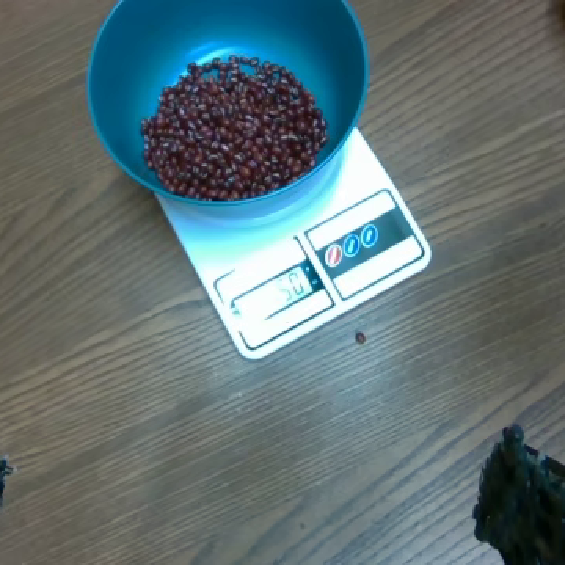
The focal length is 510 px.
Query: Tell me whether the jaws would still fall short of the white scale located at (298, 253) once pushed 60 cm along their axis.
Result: No.
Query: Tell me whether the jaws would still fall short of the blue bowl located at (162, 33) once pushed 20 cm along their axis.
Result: Yes.
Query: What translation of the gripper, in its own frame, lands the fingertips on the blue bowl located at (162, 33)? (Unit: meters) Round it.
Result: left 0.06, up 0.07, forward 0.32
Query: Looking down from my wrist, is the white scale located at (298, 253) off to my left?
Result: No.
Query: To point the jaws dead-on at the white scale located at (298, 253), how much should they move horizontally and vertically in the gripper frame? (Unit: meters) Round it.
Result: right 0.03, down 0.07
